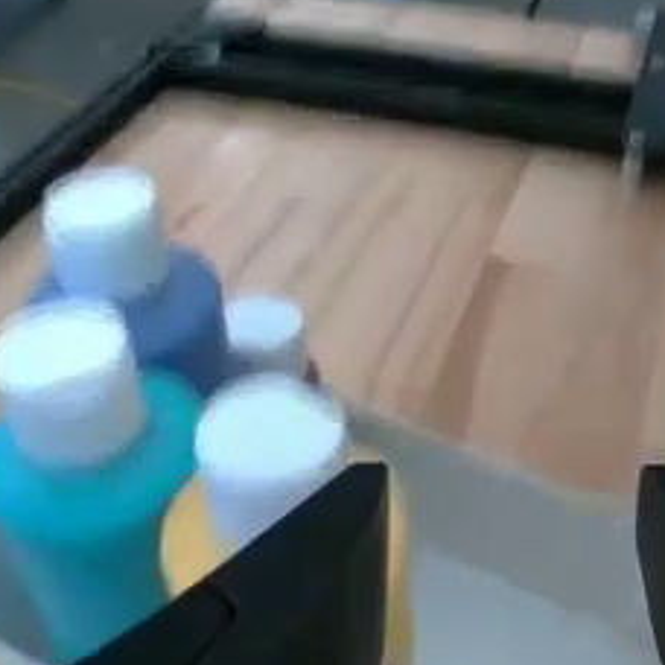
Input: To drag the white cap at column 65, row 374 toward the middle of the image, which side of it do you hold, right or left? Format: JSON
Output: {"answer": "right"}
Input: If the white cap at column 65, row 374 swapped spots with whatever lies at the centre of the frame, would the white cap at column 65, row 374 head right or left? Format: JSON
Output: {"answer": "right"}
